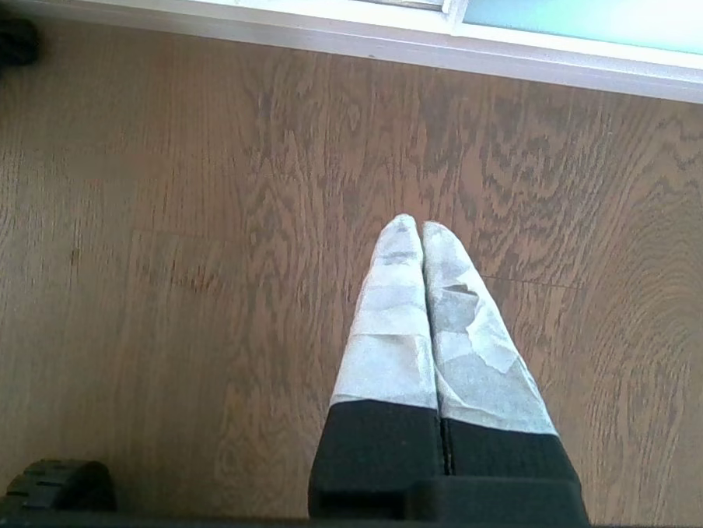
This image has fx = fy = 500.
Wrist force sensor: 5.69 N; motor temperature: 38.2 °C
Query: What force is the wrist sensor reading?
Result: The wrist force sensor reads 5.69 N.
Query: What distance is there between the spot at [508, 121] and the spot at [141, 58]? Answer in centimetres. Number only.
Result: 41.4
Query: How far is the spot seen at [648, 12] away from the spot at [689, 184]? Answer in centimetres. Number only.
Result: 23.0
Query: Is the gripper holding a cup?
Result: No, the gripper isn't holding a cup.
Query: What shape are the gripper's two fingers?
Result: Long and tapered, with rounded tips
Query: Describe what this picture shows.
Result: A black gripper with two closed fingers, their ends wrapped in whitish tape, is held over a brown wood-grain surface with a white frame along the top edge.
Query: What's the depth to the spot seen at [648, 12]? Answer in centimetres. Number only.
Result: 38.8
